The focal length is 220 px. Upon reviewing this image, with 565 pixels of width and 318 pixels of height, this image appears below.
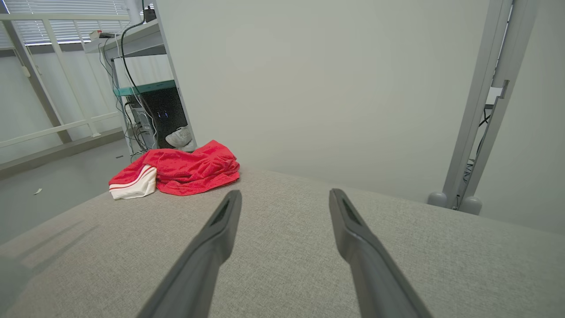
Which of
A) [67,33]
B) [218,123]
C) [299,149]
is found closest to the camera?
[299,149]

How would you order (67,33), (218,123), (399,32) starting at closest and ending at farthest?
1. (399,32)
2. (218,123)
3. (67,33)

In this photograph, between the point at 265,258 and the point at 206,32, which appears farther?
the point at 206,32

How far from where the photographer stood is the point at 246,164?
2.874ft

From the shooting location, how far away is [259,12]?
0.591m

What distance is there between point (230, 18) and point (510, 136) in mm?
755

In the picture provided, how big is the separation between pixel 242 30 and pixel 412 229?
66.6 centimetres

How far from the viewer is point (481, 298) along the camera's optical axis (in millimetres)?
172

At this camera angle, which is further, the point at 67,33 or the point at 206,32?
the point at 67,33

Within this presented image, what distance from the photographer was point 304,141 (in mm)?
683

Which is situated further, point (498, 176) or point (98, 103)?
point (98, 103)

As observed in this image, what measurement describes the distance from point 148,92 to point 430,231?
164.9 centimetres

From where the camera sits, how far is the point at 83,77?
1952 mm

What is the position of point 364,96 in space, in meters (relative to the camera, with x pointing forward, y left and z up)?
(0.535, -0.200, 0.157)

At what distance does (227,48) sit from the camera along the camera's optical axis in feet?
2.286

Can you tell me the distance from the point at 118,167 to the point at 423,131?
1833 millimetres

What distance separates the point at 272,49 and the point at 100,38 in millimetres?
1267

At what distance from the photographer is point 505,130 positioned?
1.370ft

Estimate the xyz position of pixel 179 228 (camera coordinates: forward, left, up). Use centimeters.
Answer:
(28.7, 13.7, -9.0)

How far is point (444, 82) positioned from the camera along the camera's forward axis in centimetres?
43.8

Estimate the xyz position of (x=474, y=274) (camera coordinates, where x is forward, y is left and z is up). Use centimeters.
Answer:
(19.4, -17.6, -10.4)

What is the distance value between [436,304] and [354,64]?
1.612ft

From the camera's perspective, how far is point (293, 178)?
1.348ft
